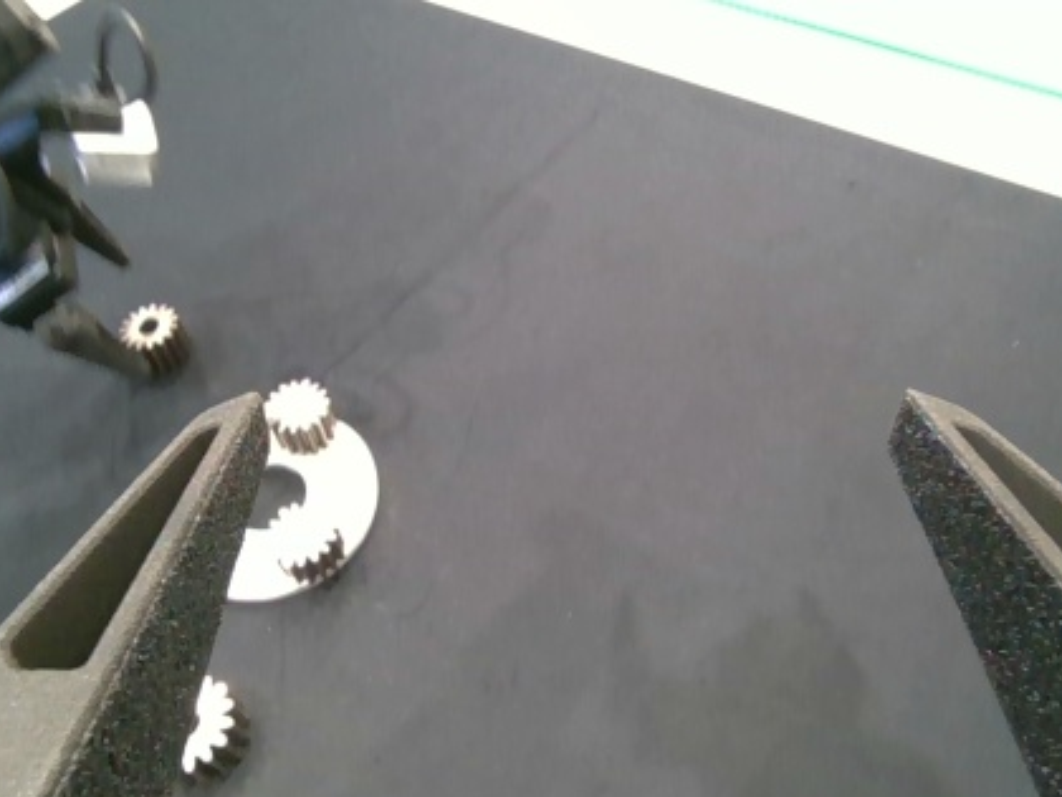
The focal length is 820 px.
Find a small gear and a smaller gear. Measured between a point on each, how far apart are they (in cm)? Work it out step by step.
Small gear: pixel (299, 413), depth: about 52.5 cm
Smaller gear: pixel (309, 547), depth: about 46.9 cm
Offset in the image plane: about 8.2 cm
Depth offset = 52.5 - 46.9 = 5.6 cm
Total distance = sqrt(offset in the image plane^2 + depth offset^2) = sqrt(8.2^2 + 5.6^2) = 9.9 cm
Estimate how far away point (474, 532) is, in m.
0.510
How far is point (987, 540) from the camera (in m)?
0.101
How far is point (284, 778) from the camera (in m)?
0.434
